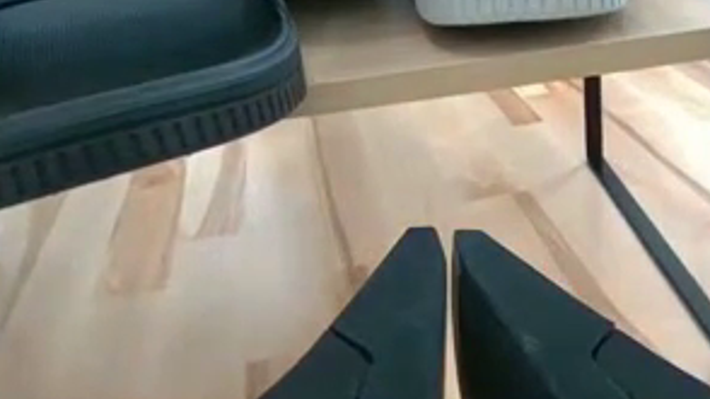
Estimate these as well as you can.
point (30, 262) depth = 19.7 in
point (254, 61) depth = 8.5 in
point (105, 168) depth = 7.7 in
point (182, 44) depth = 8.6 in
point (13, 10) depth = 8.6 in
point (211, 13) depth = 8.8 in
